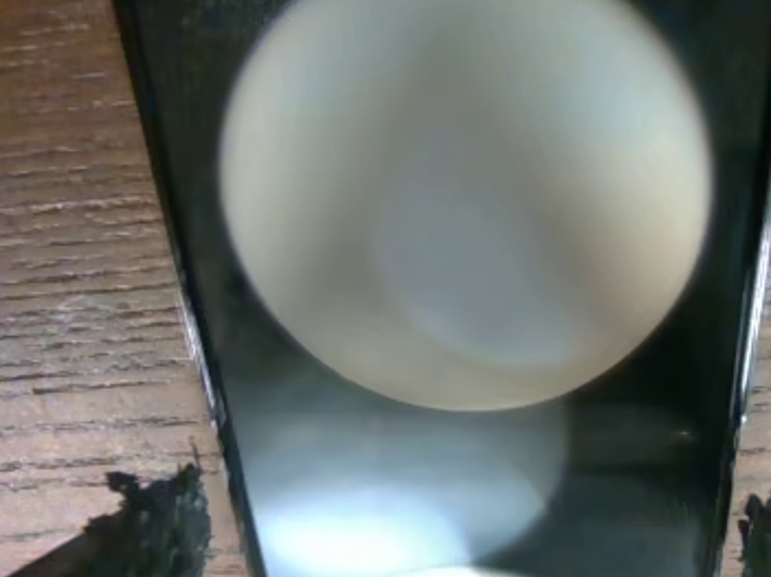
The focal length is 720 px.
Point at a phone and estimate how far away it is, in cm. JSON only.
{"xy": [537, 512], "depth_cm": 10.7}
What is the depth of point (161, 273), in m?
0.098
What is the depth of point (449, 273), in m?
0.092
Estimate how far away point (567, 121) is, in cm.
8.4
